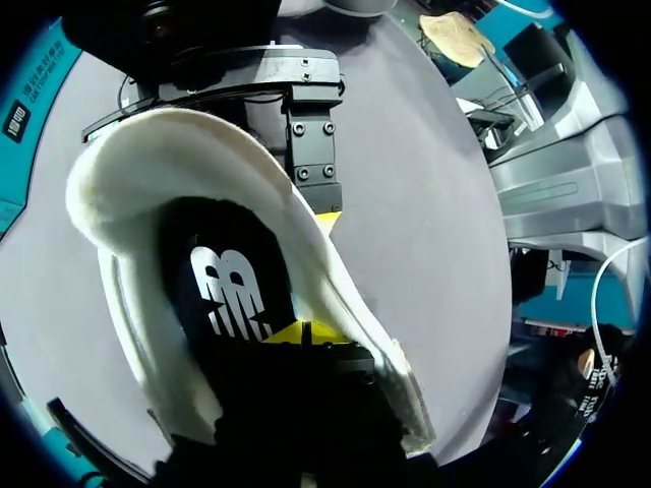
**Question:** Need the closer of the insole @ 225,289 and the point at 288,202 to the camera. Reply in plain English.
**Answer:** The point at 288,202 is the nearer one.

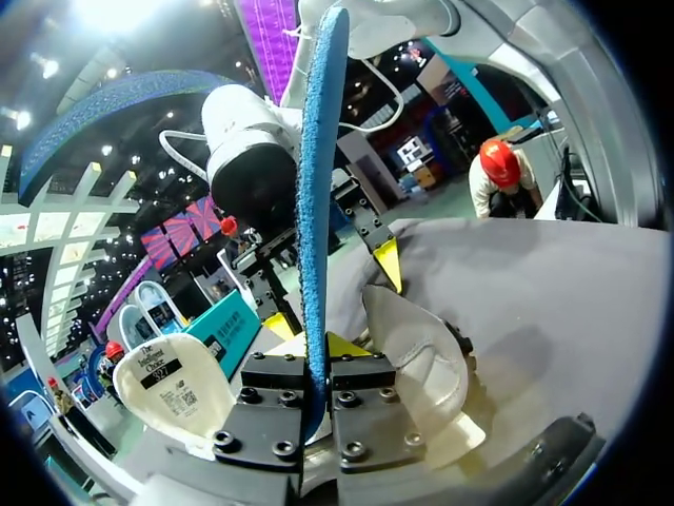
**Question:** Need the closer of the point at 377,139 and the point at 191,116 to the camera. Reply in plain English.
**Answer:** The point at 191,116 is the nearer one.

